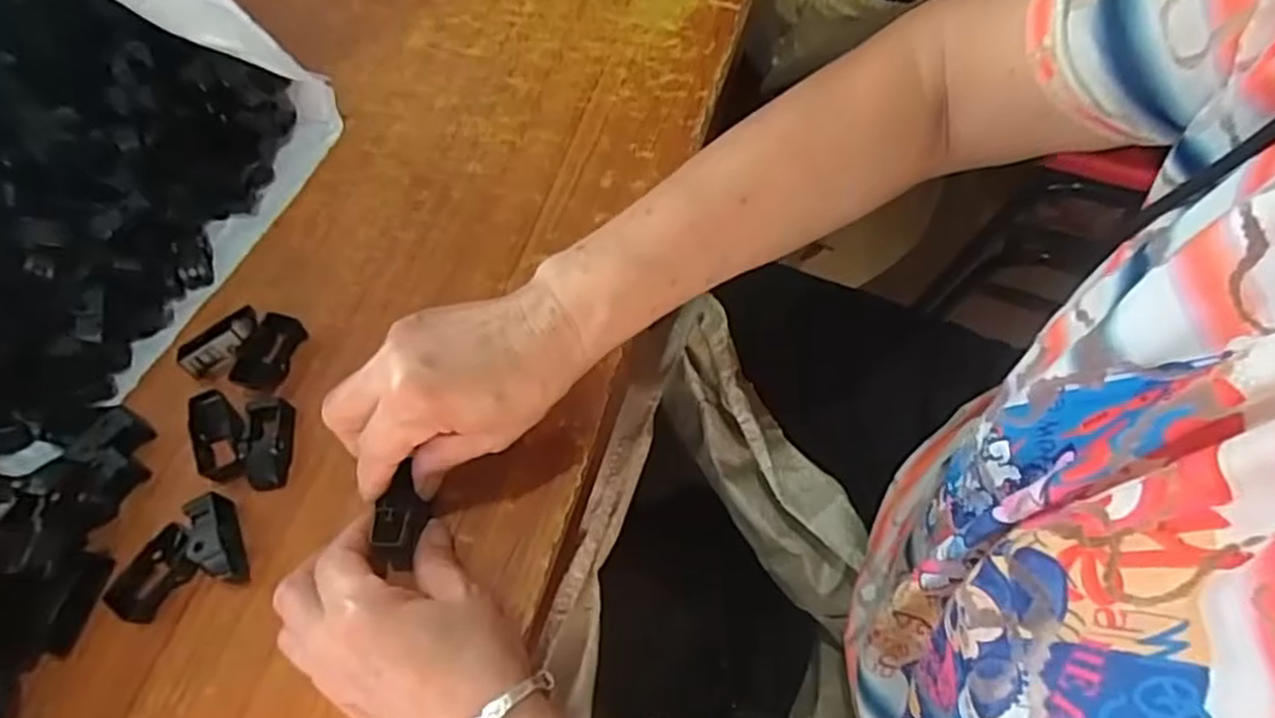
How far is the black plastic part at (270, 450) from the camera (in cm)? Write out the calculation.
Edge pixels: (272, 397), (267, 491)
Real size: about 5.4 cm
Size in the image = sqrt((272 - 267)^2 + (491 - 397)^2) = 94 px
Focal length: about 740 px
Depth = focal length * real size / size in the image = 740 * 5.4 / 94 = 42.5 cm
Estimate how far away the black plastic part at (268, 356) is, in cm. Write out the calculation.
Edge pixels: (287, 315), (247, 389)
Real size: about 5.1 cm
Size in the image = sqrt((287 - 247)^2 + (389 - 315)^2) = 84 px
Depth = focal length * real size / size in the image = 740 * 5.1 / 84 = 44.9 cm
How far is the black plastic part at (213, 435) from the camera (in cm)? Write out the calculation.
Edge pixels: (216, 390), (216, 482)
Real size: about 5.3 cm
Size in the image = 482 - 390 = 92 px
Depth = focal length * real size / size in the image = 740 * 5.3 / 92 = 42.6 cm
